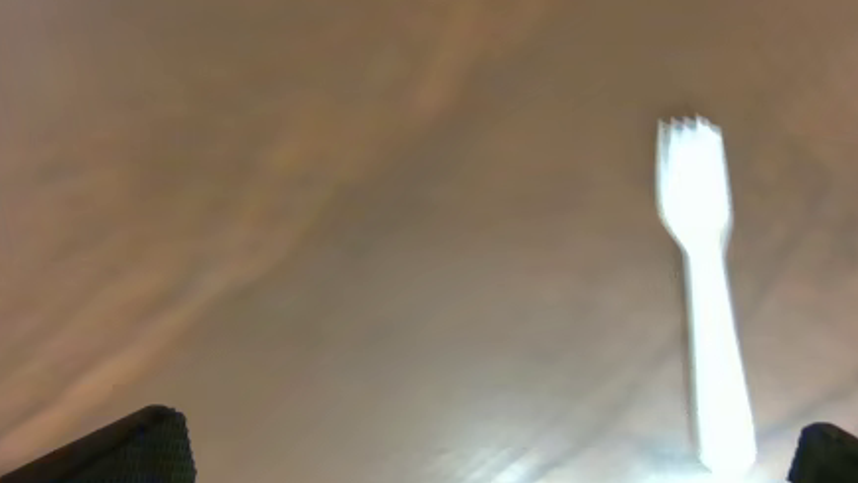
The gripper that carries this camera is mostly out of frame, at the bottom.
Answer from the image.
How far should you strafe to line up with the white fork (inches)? 4.0 right
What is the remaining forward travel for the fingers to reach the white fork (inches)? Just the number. 7.1
